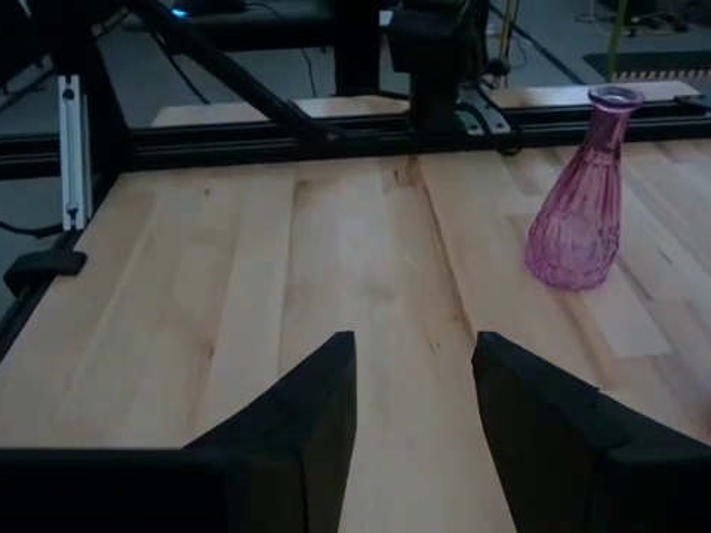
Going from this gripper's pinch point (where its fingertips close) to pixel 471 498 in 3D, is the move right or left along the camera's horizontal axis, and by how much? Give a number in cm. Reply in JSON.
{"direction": "right", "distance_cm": 4.7}

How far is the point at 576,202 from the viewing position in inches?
13.53

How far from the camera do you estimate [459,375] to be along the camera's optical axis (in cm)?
31.2

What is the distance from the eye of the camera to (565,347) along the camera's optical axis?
325mm

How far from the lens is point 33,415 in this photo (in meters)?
0.31

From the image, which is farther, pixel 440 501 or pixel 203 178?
pixel 203 178

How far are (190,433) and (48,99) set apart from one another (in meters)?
3.29

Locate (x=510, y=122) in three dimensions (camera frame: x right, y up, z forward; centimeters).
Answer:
(17.9, 16.6, 54.7)

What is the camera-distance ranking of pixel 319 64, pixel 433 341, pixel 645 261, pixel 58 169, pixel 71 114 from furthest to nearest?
1. pixel 319 64
2. pixel 58 169
3. pixel 71 114
4. pixel 645 261
5. pixel 433 341

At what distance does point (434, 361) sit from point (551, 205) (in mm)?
152

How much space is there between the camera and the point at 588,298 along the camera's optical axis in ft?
1.18

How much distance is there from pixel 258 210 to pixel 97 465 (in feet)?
1.46

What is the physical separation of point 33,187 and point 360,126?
0.37m

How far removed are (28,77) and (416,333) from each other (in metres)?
3.76

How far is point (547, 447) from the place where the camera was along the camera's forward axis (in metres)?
0.07

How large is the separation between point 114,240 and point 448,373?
321 millimetres

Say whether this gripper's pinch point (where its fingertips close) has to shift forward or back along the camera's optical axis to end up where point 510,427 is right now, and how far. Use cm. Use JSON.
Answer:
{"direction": "back", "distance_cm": 2.5}

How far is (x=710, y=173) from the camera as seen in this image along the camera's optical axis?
0.49 m

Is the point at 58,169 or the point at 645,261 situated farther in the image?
the point at 58,169

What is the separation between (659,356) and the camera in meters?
0.32

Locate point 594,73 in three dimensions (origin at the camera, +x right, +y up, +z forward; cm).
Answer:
(149.1, 120.4, 292.2)

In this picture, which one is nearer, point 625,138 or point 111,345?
point 111,345

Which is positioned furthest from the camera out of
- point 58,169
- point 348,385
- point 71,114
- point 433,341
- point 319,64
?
point 319,64

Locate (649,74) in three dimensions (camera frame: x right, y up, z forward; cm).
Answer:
(182.3, 118.8, 288.7)

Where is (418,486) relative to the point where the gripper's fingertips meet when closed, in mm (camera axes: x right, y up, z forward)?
(20, -101, 150)

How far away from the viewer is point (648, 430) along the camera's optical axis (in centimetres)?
6.1

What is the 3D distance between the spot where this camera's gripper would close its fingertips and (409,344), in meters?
0.23
